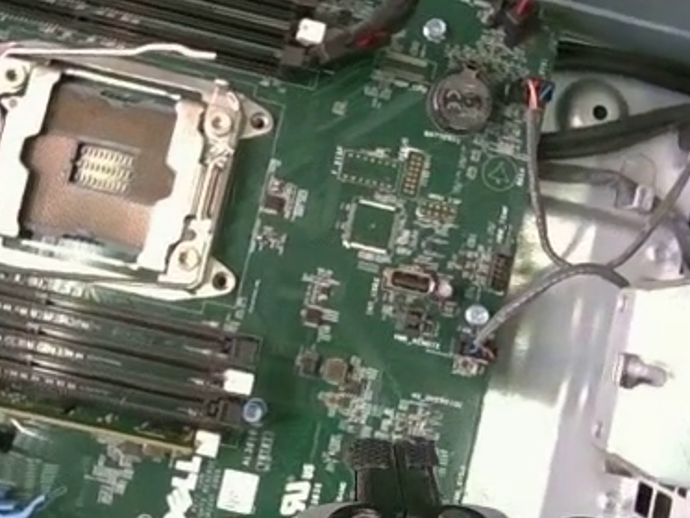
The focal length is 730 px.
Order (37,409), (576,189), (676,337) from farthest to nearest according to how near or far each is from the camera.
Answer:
(576,189)
(37,409)
(676,337)

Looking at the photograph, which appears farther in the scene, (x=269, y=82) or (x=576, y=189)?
(x=576, y=189)

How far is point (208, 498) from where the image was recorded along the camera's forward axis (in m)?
0.244

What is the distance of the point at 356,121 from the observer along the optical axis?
0.829ft

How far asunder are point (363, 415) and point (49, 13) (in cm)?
17.2

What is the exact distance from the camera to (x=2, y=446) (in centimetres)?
24.0

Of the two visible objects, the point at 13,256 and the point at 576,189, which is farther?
the point at 576,189

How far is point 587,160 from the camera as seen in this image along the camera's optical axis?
0.899 ft

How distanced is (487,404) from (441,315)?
35mm

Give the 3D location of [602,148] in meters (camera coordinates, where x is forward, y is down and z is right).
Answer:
(0.269, -0.041, 0.096)

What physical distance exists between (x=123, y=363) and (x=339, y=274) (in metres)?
0.077

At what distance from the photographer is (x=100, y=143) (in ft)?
0.804

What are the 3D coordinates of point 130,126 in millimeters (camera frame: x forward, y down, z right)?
(245, -45, -72)

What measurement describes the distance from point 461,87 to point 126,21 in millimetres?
116

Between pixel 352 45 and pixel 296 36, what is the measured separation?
2.0 cm

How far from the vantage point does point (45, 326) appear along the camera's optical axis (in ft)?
0.792

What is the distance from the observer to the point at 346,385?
24.8cm

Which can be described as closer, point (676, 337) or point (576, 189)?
point (676, 337)

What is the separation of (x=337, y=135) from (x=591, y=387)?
0.417 ft

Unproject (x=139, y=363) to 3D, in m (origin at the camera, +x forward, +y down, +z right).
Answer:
(0.241, 0.034, -0.067)

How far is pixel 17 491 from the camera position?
0.241 metres

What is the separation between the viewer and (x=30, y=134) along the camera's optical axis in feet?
0.791

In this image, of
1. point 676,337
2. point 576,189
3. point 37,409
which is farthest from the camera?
point 576,189
